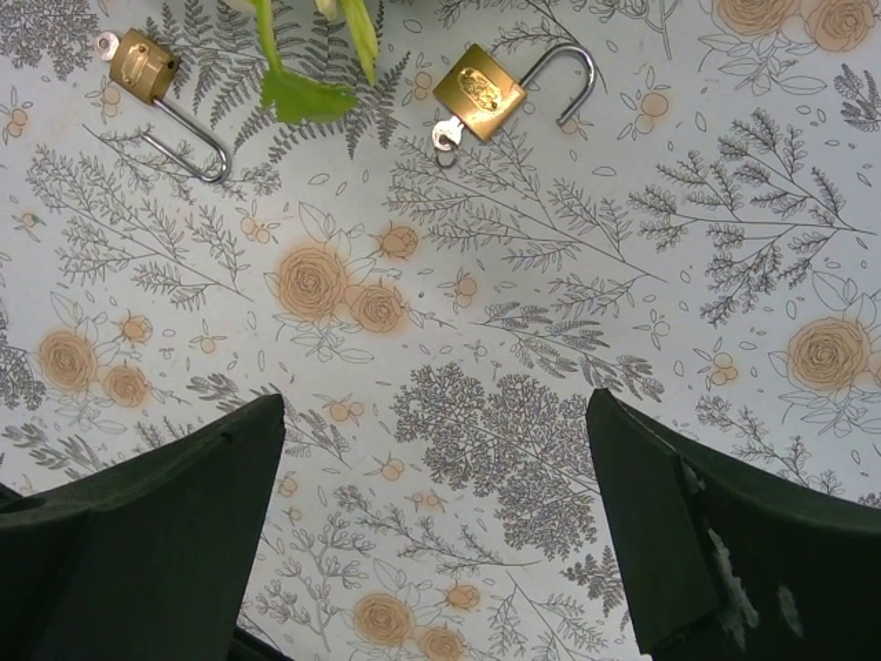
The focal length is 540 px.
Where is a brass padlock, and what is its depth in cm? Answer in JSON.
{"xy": [142, 65], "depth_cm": 28.4}
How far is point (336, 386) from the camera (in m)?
0.32
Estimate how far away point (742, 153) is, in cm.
26.5
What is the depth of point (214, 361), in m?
0.33
